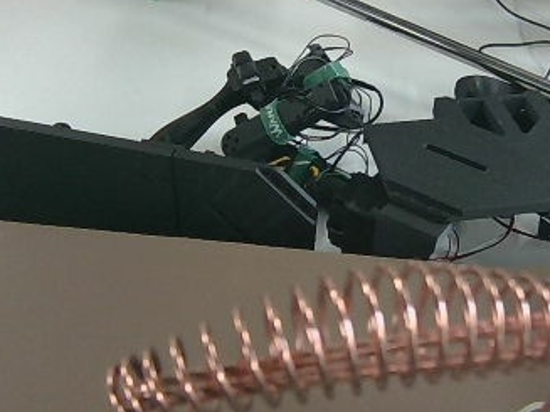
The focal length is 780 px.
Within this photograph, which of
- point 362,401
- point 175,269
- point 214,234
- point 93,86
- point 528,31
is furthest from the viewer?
point 528,31

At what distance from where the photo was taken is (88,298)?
64.2cm

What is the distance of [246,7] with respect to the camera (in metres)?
1.086

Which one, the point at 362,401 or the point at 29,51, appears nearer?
the point at 362,401

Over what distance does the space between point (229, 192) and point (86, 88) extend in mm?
366

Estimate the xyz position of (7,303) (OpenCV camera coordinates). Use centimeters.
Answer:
(-20.6, 7.5, 63.7)

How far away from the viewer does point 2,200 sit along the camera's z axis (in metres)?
0.712

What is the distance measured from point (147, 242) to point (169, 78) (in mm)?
352

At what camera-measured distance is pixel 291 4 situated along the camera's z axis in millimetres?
1094

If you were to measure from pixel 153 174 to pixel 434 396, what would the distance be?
0.292 metres

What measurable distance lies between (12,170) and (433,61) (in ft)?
1.824

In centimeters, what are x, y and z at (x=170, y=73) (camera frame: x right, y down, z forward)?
(-12.8, -16.5, 98.5)

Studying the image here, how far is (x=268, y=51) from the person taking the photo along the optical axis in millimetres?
1021

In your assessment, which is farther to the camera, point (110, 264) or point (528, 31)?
point (528, 31)

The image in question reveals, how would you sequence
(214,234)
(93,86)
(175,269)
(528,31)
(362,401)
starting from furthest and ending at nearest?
(528,31)
(93,86)
(214,234)
(175,269)
(362,401)

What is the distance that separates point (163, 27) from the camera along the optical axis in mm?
1046

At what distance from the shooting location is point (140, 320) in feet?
2.065

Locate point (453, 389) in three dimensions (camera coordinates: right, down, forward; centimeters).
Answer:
(13.5, 14.0, 59.0)

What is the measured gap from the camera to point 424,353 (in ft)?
0.897

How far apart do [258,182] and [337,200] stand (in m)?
0.085

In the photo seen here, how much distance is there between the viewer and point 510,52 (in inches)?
40.79

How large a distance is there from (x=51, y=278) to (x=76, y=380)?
99 mm

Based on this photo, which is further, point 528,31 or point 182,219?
point 528,31
